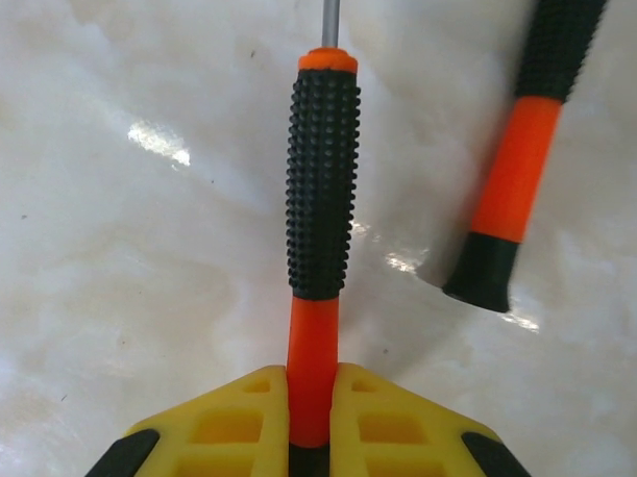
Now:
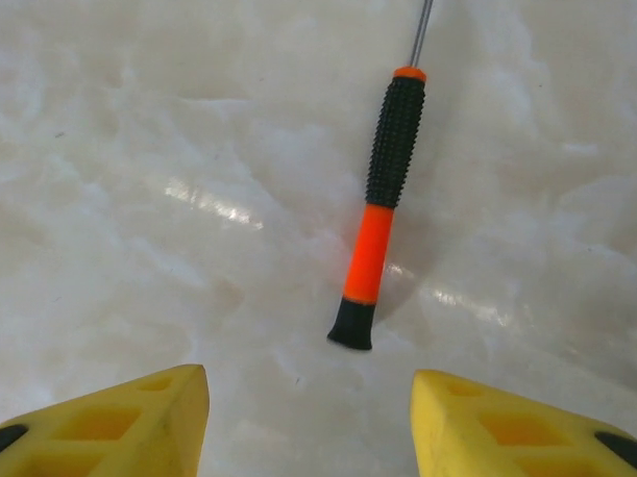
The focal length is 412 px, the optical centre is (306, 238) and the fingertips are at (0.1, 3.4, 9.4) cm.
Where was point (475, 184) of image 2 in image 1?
out of view
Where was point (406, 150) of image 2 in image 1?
[591, 11]
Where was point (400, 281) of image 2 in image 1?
[537, 217]
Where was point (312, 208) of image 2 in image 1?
[432, 100]
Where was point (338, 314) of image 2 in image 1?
[460, 257]
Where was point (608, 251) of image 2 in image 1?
out of view
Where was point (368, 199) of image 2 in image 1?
[523, 87]
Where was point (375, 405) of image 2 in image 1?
[486, 386]
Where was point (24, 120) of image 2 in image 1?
out of view
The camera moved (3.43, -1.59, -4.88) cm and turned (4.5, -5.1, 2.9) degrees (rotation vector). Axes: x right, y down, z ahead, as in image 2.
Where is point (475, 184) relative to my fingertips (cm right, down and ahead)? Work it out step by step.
In image 1: out of view, so can't triangulate
Depth by eye ≈ 14.5 cm
Right of the camera = (x - centre x) × depth / focal length = (475 - 306) × 14.5 / 412 = 5.9 cm
Down from the camera = (y - centre y) × depth / focal length = (184 - 238) × 14.5 / 412 = -1.9 cm
From the fingertips = (right, down, depth) - fingertips = (5.9, -1.9, 14.5) - (0.1, 3.4, 9.4) = (5.8, -5.3, 5.1) cm
Is that point where the fingertips would close? no
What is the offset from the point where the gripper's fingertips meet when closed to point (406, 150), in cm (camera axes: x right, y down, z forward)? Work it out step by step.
In image 1: (591, 11)
Lens distortion: small
With the camera's turn undone = (591, 11) rotated by (-4.5, 5.1, -2.9) degrees = (623, 23)
Shift in x = 623 - 406 = 217 px
Pixels from centre = 623 - 306 = 317 px
Depth = (focal length × move right - pixels from centre × move ahead) / shift = (412 × 3.43 - 317 × (-4.88)) / 217 = (1413.16 - (-1546.96)) / 217 = 2960.12 / 217 = 13.6 cm
Right of the camera = (x - centre x) × depth / focal length = (406 - 306) × 13.6 / 412 = 3.3 cm
Down from the camera = (y - centre y) × depth / focal length = (150 - 238) × 13.6 / 412 = -2.9 cm
From the fingertips = (right, down, depth) - fingertips = (3.3, -2.9, 13.6) - (0.1, 3.4, 9.4) = (3.2, -6.3, 4.2) cm
Is that point where the fingertips would close? no
